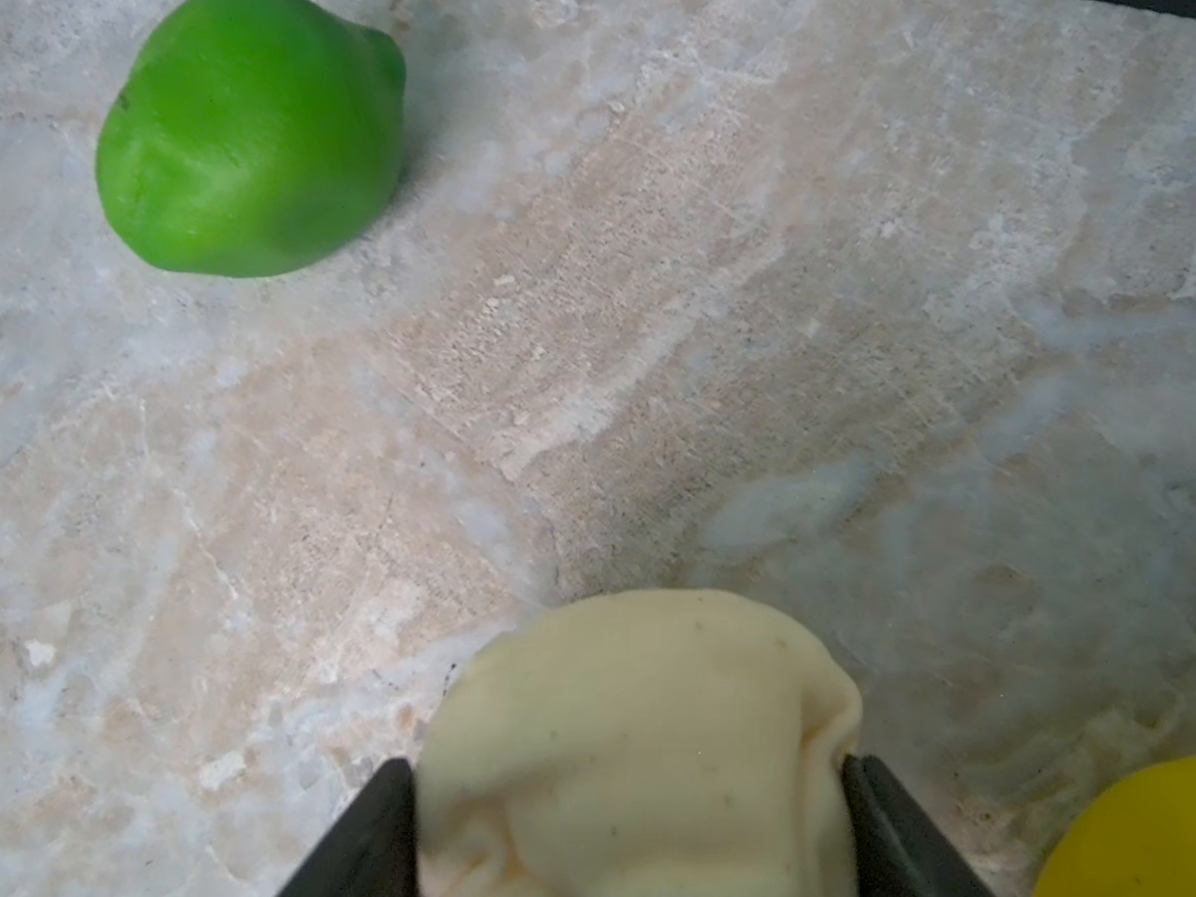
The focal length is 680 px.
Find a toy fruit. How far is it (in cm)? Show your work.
Location: (254, 127)
Edges: (197, 271), (316, 5)
Span in the image = √((316 − 197)² + (271 − 5)²) = 291 px
Real span ≈ 5.6 cm
Depth = focal length × real span / span in the image = 680 × 5.6 / 291 = 13.1 cm
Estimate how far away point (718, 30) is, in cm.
17.3
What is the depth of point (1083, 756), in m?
0.12
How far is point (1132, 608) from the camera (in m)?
0.13
